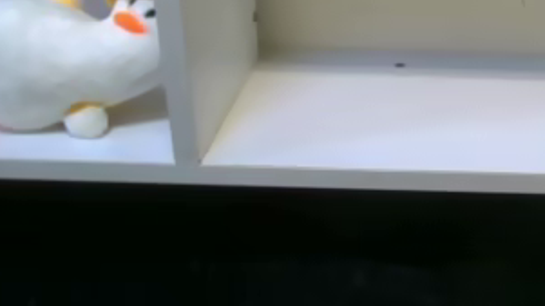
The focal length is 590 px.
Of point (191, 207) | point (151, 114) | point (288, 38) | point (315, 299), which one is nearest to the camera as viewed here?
point (315, 299)

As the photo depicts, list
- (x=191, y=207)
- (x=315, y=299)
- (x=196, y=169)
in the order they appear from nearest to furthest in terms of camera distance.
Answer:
(x=196, y=169) → (x=315, y=299) → (x=191, y=207)

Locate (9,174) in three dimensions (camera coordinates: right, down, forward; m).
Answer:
(-0.136, 0.011, 0.346)

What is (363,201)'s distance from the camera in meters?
0.437

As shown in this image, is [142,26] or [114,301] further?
[114,301]

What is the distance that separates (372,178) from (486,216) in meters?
0.144

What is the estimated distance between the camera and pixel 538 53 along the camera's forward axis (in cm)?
46.0

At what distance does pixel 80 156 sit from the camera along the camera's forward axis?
1.117 feet

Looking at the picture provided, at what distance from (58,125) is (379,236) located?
0.683 feet

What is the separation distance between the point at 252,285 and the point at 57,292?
4.50 inches

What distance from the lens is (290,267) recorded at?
14.96 inches

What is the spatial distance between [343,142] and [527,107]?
133 millimetres

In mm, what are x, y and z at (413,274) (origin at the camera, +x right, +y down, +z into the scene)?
(88, 76, 360)

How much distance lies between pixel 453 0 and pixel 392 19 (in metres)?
0.051

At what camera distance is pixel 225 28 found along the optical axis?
0.371 metres

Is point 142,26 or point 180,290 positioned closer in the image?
point 142,26

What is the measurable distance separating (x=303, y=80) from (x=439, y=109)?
0.103 meters

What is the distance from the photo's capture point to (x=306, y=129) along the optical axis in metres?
0.357

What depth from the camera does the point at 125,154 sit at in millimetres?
337

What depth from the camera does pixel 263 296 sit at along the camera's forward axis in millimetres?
358

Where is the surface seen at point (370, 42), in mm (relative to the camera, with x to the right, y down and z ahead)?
(81, -91, 482)

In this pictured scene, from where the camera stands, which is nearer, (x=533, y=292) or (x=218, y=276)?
(x=533, y=292)

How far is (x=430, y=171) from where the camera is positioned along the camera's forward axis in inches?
11.95
